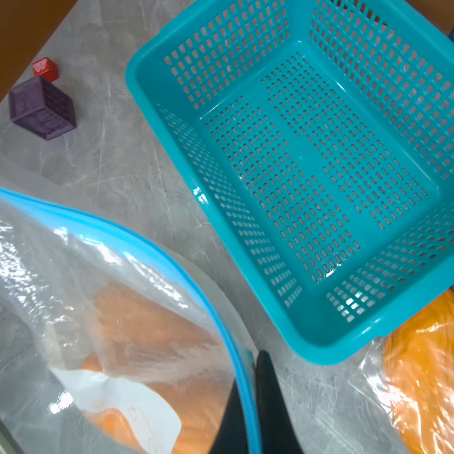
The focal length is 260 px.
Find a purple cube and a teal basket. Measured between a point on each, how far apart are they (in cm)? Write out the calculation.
Purple cube: at (42, 110), depth ≈ 36.6 cm
Teal basket: at (334, 163), depth ≈ 33.1 cm
Gap in the image plane ≈ 41.0 cm
Depth gap = 36.6 - 33.1 = 3.5 cm
Distance = sqrt(gap in the image plane^2 + depth gap^2) = sqrt(41.0^2 + 3.5^2) = 41.1 cm
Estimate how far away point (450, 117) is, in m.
0.256
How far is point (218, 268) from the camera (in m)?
0.333
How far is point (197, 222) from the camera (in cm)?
35.0
